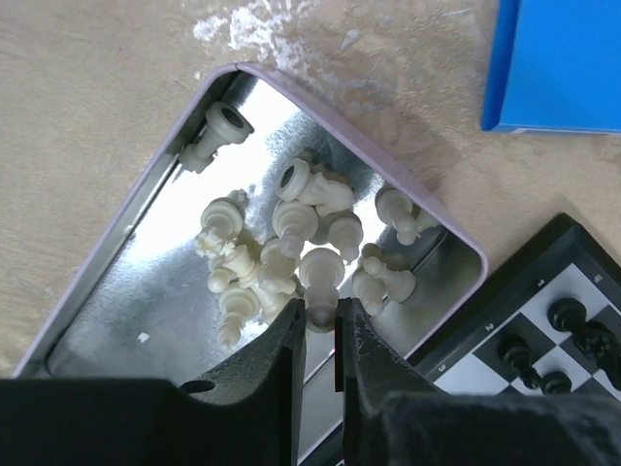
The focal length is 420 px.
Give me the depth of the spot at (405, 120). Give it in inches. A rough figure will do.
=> 7 in
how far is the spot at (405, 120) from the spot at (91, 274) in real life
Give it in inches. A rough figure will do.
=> 6 in
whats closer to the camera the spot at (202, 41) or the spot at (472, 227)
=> the spot at (202, 41)
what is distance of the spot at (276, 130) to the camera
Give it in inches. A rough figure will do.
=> 7 in
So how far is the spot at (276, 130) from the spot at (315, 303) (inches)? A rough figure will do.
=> 3 in
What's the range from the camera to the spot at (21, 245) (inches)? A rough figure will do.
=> 8 in
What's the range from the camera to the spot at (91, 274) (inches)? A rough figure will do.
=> 8 in
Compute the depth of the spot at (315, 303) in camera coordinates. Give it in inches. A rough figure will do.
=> 6 in
